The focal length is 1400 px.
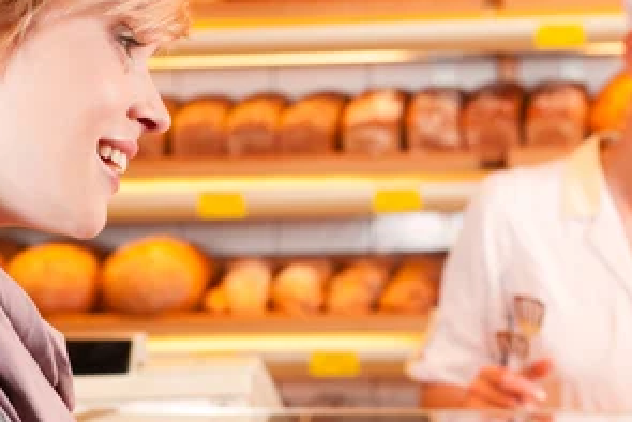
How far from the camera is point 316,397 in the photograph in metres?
4.20

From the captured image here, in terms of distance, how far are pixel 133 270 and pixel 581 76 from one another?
57.2 inches

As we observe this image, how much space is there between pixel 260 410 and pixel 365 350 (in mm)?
2072

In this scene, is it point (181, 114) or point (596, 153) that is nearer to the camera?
point (596, 153)

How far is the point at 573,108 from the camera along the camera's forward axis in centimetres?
388

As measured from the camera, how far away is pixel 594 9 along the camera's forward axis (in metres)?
3.67

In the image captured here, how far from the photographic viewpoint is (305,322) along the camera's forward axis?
385 cm

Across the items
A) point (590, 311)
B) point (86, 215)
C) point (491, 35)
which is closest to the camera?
point (86, 215)

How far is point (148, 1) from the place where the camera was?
1.08m

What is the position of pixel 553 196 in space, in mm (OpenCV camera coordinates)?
(428, -27, 2513)

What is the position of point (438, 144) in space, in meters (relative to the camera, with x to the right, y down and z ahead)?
(0.34, -0.19, 3.92)

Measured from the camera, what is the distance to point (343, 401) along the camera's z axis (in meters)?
4.20

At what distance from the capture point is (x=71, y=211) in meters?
1.05

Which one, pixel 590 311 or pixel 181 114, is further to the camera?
pixel 181 114

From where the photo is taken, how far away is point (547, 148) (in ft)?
12.3

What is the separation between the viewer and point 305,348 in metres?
3.86

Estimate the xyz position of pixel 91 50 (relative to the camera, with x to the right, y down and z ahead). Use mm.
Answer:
(-169, -120, 1053)

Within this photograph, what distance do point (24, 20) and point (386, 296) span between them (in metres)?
2.97

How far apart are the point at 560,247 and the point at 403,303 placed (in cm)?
144

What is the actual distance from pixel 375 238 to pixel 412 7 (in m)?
0.82

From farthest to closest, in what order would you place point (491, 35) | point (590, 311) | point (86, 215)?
1. point (491, 35)
2. point (590, 311)
3. point (86, 215)

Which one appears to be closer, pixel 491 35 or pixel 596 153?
pixel 596 153

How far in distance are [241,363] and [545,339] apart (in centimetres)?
67
